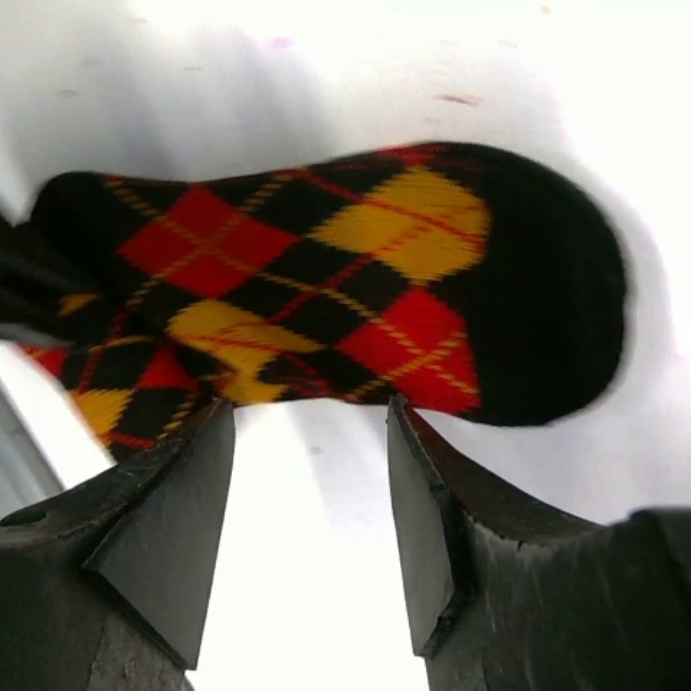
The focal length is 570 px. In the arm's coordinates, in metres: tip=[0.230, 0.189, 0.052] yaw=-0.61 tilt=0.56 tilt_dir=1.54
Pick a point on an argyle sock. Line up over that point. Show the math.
Argyle sock: pixel (446, 277)
Spot straight below the gripper: (338, 373)
Error right in the picture ~ 0.030 m
Error up in the picture ~ 0.032 m
Picture right, in the arm's axes = (cos(yaw), sin(yaw)) = (cos(-0.61), sin(-0.61)) = (0.820, -0.573)
Picture up, in the arm's axes = (-sin(yaw), cos(yaw)) = (0.573, 0.820)
Move = error right * picture right + error up * picture up = 0.030 * (0.820, -0.573) + 0.032 * (0.573, 0.820) = (0.043, 0.009) m
Target = tip + move = (0.230, 0.189) + (0.043, 0.009) = (0.273, 0.198) m
Length of the move = sqrt(0.043**2 + 0.009**2) = 0.044 m
Lined up to begin with (within 0.02 m)? 0.044 >= 0.02, so no
